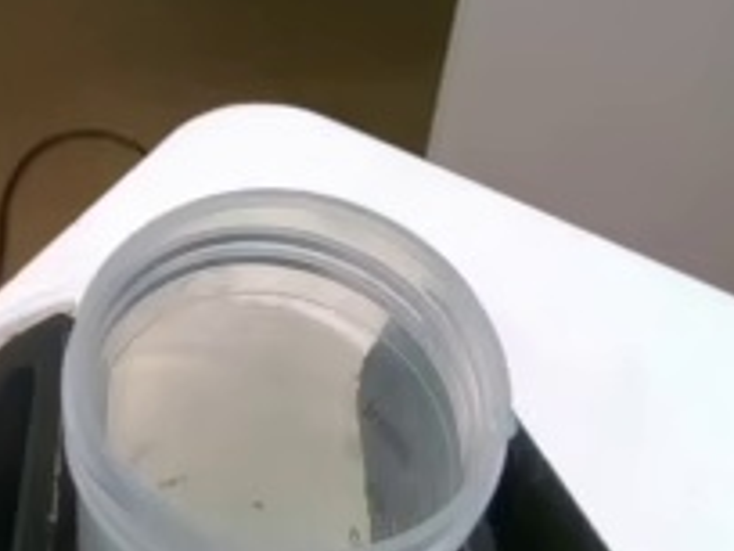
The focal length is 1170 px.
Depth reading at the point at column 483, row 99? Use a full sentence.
The camera's distance to the point at column 483, row 99 comes out to 1061 mm.
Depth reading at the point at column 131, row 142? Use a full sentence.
The camera's distance to the point at column 131, row 142 comes out to 1428 mm.
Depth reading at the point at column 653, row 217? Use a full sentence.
The camera's distance to the point at column 653, row 217 comes out to 1194 mm.
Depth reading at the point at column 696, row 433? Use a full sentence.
The camera's distance to the point at column 696, row 433 comes out to 265 mm.
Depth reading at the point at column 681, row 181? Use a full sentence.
The camera's distance to the point at column 681, row 181 comes out to 1161 mm.
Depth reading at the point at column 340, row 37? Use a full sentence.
The camera's distance to the point at column 340, row 37 comes out to 1592 mm.
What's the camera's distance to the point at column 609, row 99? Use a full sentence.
In this image, the depth of the point at column 609, row 99 is roughly 1080 mm.
